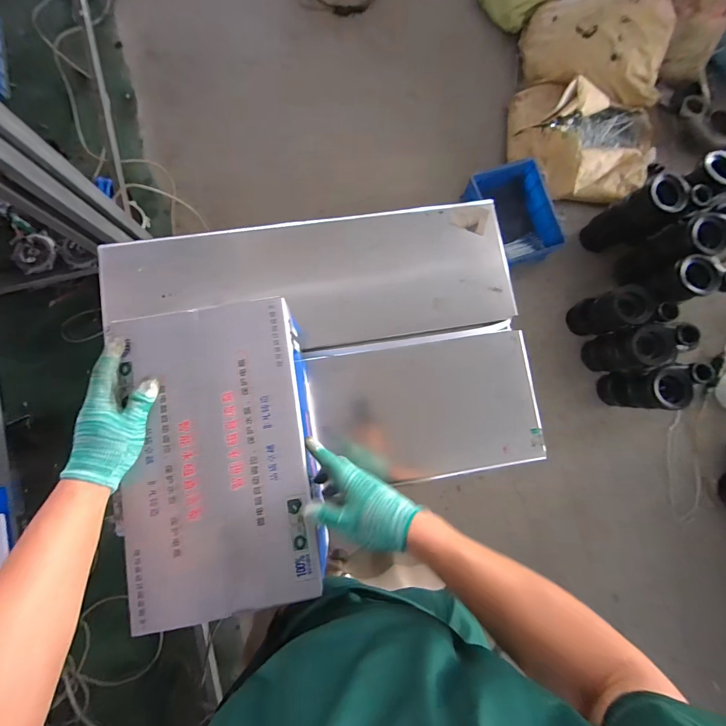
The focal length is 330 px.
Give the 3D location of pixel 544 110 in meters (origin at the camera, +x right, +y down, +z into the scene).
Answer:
(0.749, -1.040, 1.377)

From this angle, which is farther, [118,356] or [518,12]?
[518,12]

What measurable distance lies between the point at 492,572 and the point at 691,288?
51.37 inches

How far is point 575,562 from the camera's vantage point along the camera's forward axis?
50.85 inches

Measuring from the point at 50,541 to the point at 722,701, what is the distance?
2049 millimetres

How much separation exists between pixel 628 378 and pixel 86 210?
184.7 cm

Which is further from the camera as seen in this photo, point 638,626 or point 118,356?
point 638,626

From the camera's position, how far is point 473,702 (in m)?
0.233

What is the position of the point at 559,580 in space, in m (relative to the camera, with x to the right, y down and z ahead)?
(0.758, 0.839, 1.287)

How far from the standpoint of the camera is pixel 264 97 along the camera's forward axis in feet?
5.277

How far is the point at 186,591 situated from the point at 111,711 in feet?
4.219

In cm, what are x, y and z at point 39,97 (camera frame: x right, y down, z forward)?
(-133.2, -109.4, 137.5)

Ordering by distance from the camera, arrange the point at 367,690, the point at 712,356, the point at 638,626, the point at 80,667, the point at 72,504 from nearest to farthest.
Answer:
the point at 367,690
the point at 72,504
the point at 80,667
the point at 638,626
the point at 712,356

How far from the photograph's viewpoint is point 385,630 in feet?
1.104

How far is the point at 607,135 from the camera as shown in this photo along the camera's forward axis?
4.723ft

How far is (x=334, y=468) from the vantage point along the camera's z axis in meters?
0.440

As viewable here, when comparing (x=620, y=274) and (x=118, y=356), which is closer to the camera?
(x=118, y=356)

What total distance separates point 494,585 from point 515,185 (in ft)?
4.893

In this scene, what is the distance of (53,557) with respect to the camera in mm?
319

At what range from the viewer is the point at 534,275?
1.564 metres

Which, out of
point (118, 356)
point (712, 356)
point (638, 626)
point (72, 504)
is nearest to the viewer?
point (72, 504)

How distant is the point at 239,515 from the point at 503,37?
6.883 feet

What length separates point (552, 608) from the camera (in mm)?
329
